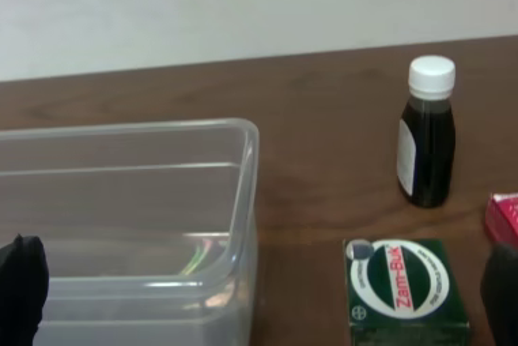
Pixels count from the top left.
Horizontal direction for moving the container near (x=49, y=210) to the green box near (x=404, y=289)? (left/right)
Right.
Is it left or right that the bottle needs to move in order to be horizontally centred in the image?
Left.
In this image, which way should the gripper move vertically to get closer to the green box near (x=404, y=289)? Answer up or down.
Down.
The green box near (x=404, y=289) doesn't move. Which direction in the frame, up or down, does the bottle have to travel to reach it?
Down.
The container near (x=49, y=210) doesn't move. Which direction in the frame, up or down, does the bottle have to travel to reach it?
Down.
